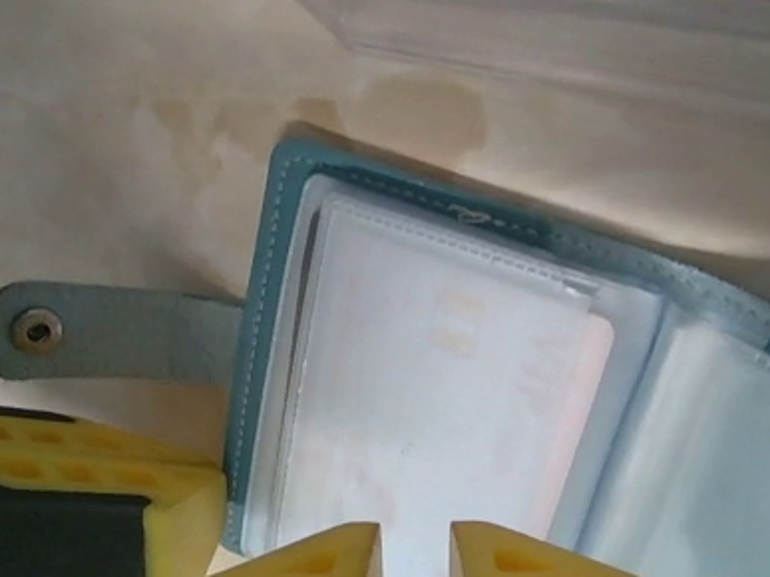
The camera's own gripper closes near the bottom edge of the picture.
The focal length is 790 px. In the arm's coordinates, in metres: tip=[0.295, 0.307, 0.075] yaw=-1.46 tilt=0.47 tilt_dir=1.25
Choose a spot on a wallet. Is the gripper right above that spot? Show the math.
Wallet: pixel (458, 355)
Spot straight below the gripper: (537, 395)
Offset right in the picture ≈ -0.014 m
Offset up in the picture ≈ 0.006 m
Picture right, in the arm's axes = (cos(yaw), sin(yaw)) = (cos(-1.46), sin(-1.46)) = (0.111, -0.994)
Picture up, in the arm's axes = (-sin(yaw), cos(yaw)) = (0.994, 0.111)
Move = offset right · picture right + offset up · picture up = -0.014 · (0.111, -0.994) + 0.006 · (0.994, 0.111) = (0.004, 0.015) m
Target = tip + move = (0.295, 0.307) + (0.004, 0.015) = (0.299, 0.322) m
Distance to move = √(0.004² + 0.015²) = 0.016 m
Lined up (within 0.02 m)? 0.016 < 0.02, so yes
